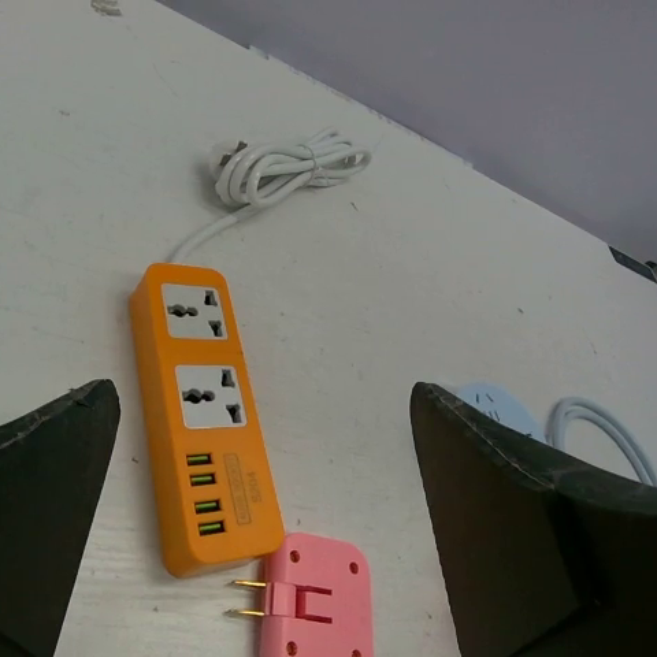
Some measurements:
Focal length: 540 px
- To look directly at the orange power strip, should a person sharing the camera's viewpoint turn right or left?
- Left.
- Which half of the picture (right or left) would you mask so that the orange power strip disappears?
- Left.
